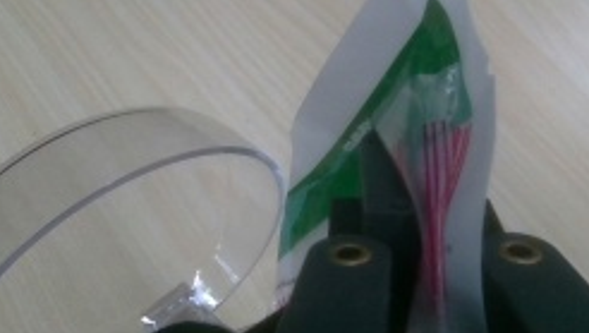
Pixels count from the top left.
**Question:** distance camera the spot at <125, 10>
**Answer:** 0.331 metres

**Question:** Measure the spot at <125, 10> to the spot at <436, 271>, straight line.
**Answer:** 0.307 metres

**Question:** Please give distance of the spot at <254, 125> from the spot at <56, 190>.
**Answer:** 0.212 metres

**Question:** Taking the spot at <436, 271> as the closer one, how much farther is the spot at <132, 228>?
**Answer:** 0.204 metres

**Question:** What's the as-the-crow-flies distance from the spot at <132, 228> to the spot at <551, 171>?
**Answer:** 0.241 metres

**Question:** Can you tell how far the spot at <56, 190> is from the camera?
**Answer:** 0.096 metres

